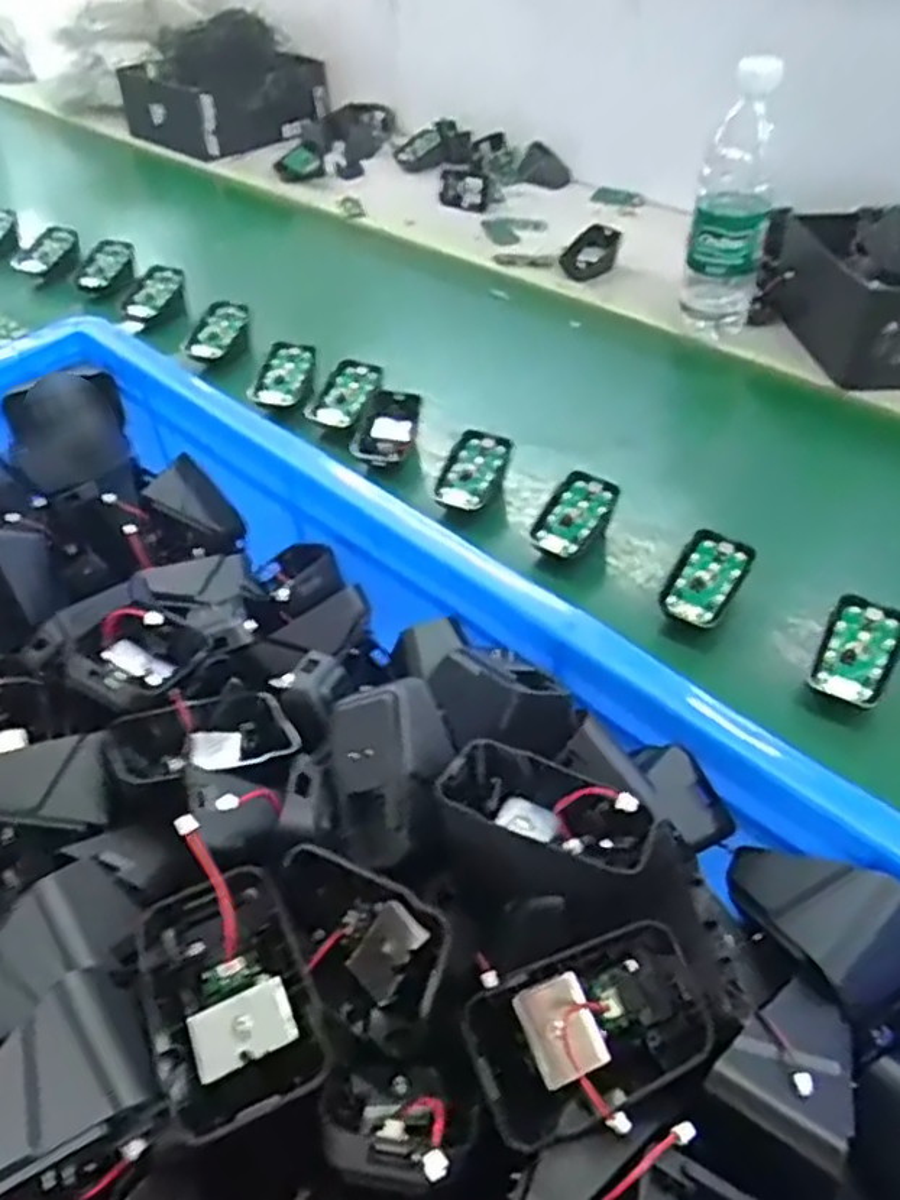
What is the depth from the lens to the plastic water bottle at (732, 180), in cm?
78.7
